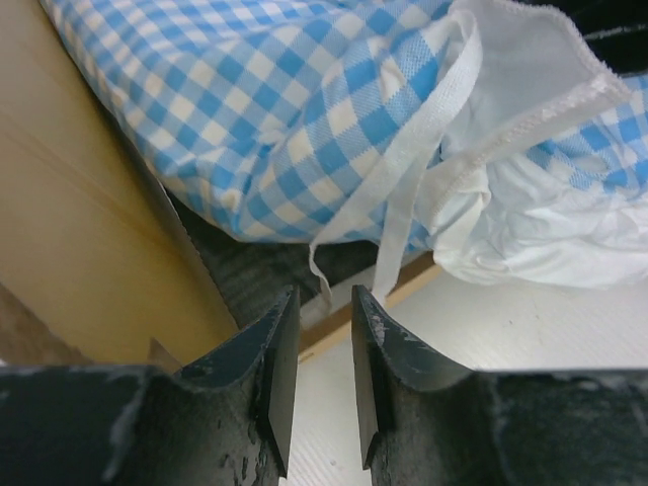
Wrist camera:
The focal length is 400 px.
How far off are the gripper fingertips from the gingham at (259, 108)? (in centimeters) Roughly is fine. 10 cm
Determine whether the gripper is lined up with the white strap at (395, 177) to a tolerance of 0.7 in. No
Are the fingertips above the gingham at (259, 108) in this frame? No
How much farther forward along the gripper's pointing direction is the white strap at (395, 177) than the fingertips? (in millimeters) 26 mm
